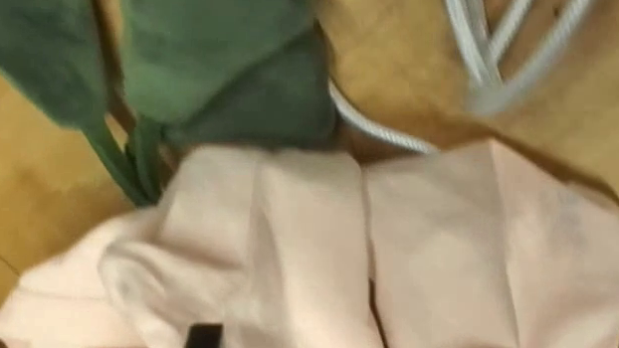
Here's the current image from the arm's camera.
Query: Point (212, 289) — depth (cm)? Format: JSON
Result: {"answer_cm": 26.0}
Query: What's the range from the camera to point (603, 171) (cm)? Format: JSON
Result: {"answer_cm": 28.7}
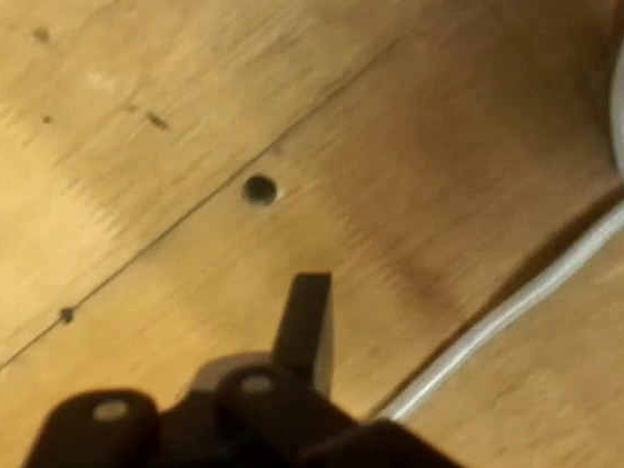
Query: Point (317, 450) — depth (cm)? Format: JSON
Result: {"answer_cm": 9.6}
Query: What's the range from the camera to point (572, 79) (cm)? Format: JSON
Result: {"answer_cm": 20.7}
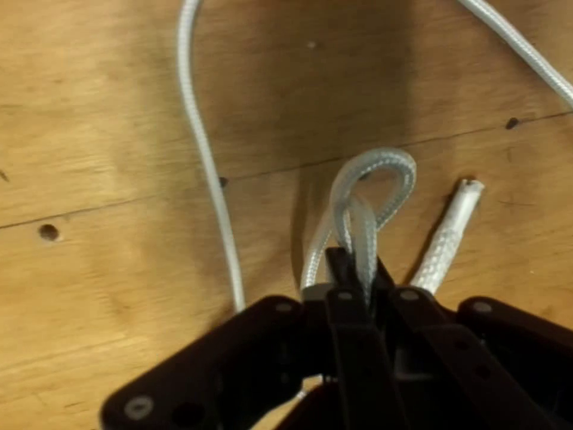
Query: Point (56, 237) — depth (cm)? Format: JSON
Result: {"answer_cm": 21.7}
Query: What's the range from the camera to point (441, 357) (cm)? Format: JSON
Result: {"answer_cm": 9.5}
